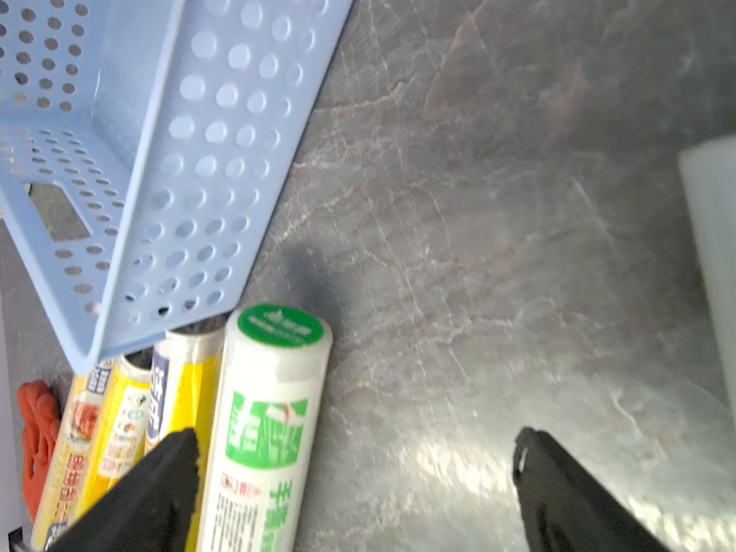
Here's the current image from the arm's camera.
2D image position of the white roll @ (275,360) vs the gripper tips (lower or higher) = higher
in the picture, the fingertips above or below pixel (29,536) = above
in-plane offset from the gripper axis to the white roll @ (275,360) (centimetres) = left by 3.1, then down by 2.9
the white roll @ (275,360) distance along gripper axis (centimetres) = 6.1
